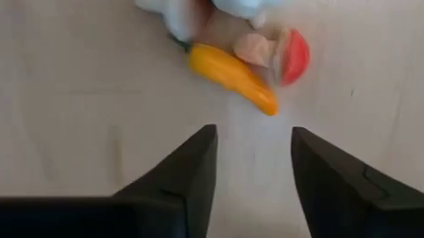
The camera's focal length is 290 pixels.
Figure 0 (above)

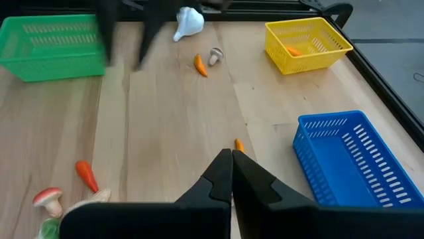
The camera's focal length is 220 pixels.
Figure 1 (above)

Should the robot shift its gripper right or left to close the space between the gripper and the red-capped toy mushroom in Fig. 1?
left
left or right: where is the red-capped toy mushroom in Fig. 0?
right
